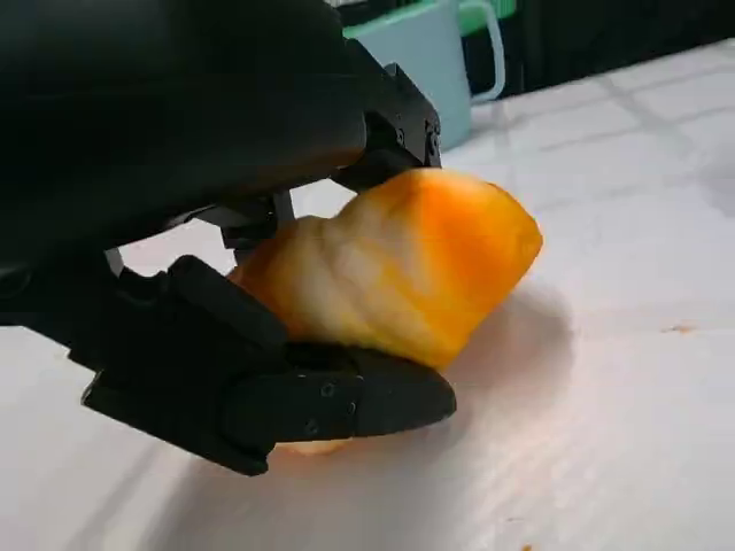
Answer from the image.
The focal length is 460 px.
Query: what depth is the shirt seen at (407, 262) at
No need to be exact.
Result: I can't see the shirt here.
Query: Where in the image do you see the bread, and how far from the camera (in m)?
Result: (402, 269), 0.11 m
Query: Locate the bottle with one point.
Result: I can't tell, because I don't see any bottle.
